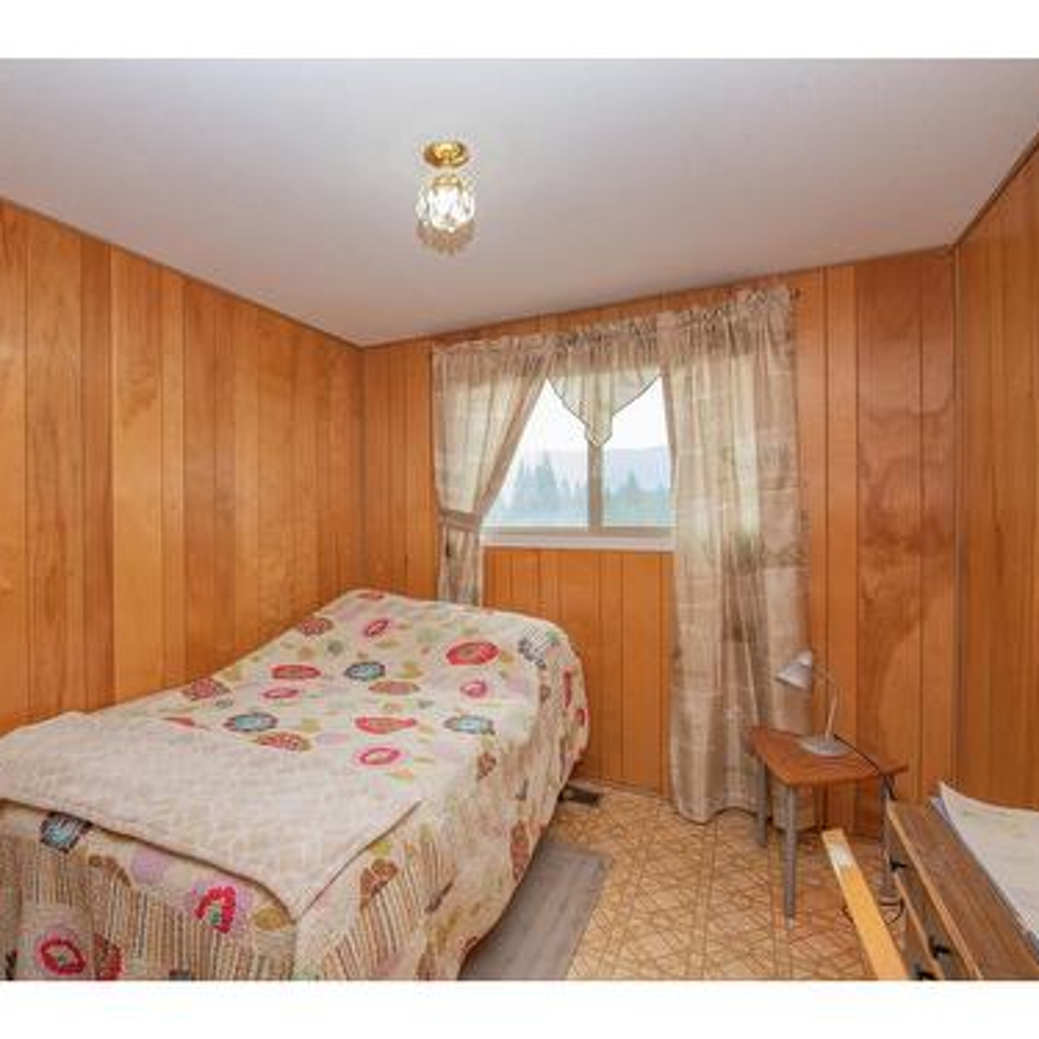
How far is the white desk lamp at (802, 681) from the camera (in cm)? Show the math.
Opposite edges: (799, 651), (837, 756)
True size: about 39.5 cm
Apparent size = sqrt((837 - 799)^2 + (756 - 651)^2) = 112 px
Focal length: about 570 px
Distance from the camera = focal length * true size / apparent size = 570 * 39.5 / 112 = 201.0 cm
